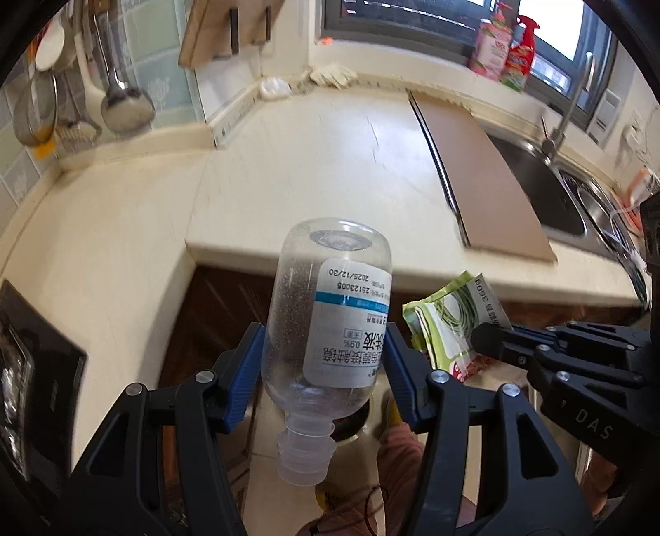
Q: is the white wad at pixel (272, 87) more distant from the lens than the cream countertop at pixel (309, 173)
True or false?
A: True
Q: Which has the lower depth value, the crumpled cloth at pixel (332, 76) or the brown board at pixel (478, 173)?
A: brown board
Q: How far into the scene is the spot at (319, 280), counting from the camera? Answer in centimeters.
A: 10
